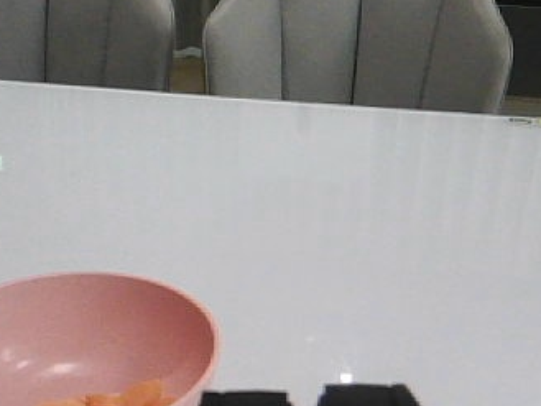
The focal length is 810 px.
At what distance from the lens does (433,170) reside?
2.448 ft

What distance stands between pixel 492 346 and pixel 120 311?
8.74 inches

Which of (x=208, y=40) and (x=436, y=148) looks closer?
(x=436, y=148)

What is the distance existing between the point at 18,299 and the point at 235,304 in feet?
0.48

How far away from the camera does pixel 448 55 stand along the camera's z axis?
127.2 centimetres

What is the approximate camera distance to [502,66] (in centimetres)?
120.5

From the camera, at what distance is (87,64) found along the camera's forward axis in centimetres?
140.1

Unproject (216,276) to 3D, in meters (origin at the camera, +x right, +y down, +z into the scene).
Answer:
(-0.036, 0.050, 0.543)

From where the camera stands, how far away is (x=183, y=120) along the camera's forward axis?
0.84 m

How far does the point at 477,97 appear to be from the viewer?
1.24 metres

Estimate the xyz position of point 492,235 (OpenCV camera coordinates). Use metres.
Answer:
(0.172, 0.026, 0.623)

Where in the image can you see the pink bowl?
(58, 380)

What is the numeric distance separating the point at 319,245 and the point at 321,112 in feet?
1.06

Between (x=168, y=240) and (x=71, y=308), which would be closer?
(x=71, y=308)

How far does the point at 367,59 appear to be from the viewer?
1344 mm

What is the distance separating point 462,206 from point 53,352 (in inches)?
15.03

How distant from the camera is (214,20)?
1.27 meters

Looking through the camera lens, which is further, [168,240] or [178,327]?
[168,240]
